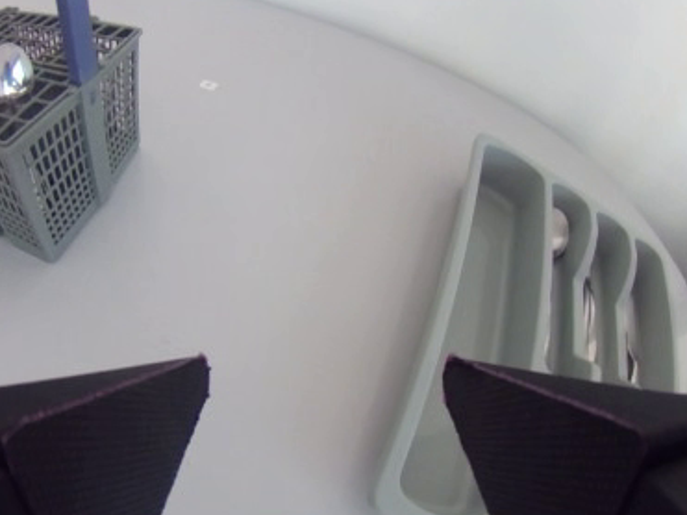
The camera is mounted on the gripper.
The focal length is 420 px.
Input: the depth at pixel column 260, row 217?
A: 45.9 inches
B: 13.2 inches
C: 24.6 inches
Output: B
Input: Please give distance of the basket at column 17, row 115 from the tray at column 534, row 319.
A: 14.8 inches
B: 54.2 inches
C: 28.3 inches
Output: A
Input: Between pixel column 467, row 384 and pixel column 260, row 217, how far is it?
A: 18.3 inches
B: 6.1 inches
C: 10.6 inches
D: 31.5 inches
Output: C
Input: dist pixel column 602, row 113 to pixel column 597, row 319?
A: 31.1 inches
B: 60.7 inches
C: 15.9 inches
Output: C
Input: Quick one: depth of the basket at column 17, row 115?
A: 4.1 inches
B: 6.9 inches
C: 11.8 inches
D: 2.4 inches
Output: B
